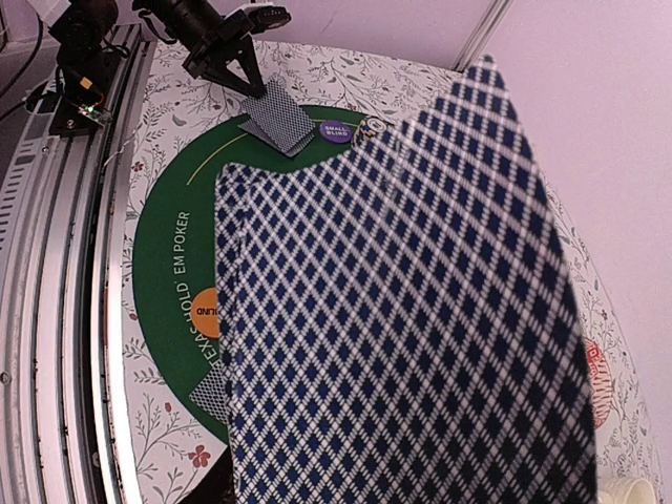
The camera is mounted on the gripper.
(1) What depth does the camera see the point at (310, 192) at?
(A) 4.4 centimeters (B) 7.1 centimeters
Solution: (B)
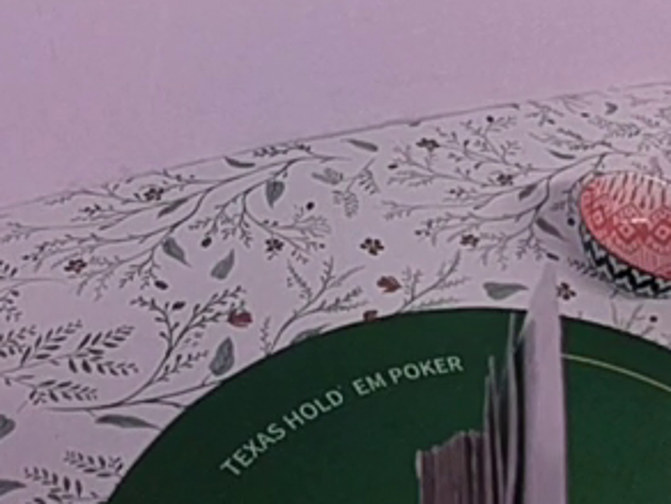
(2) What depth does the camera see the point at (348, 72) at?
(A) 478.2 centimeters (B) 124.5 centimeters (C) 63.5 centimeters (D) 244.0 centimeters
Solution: (C)
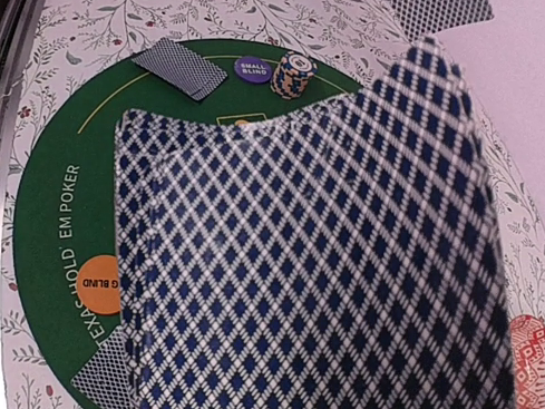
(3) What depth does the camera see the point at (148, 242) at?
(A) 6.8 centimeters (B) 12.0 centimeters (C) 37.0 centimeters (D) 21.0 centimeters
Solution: (A)
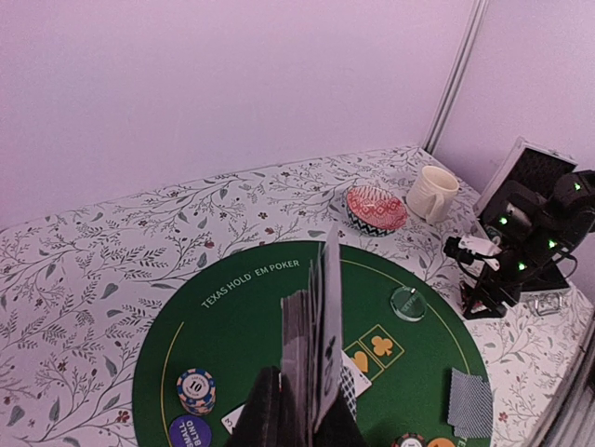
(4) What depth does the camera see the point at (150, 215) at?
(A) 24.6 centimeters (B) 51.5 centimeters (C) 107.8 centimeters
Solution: (B)
